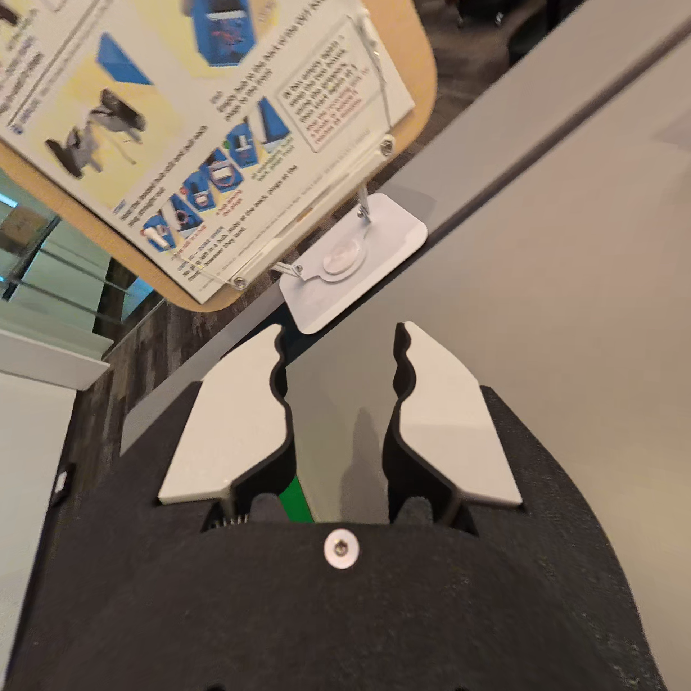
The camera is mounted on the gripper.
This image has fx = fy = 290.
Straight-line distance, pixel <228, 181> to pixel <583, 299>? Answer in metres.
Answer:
0.34
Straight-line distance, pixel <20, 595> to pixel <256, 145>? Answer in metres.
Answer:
2.94
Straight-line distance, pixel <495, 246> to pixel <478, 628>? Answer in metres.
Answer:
0.35
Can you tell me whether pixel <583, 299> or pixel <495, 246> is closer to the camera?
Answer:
pixel <583, 299>
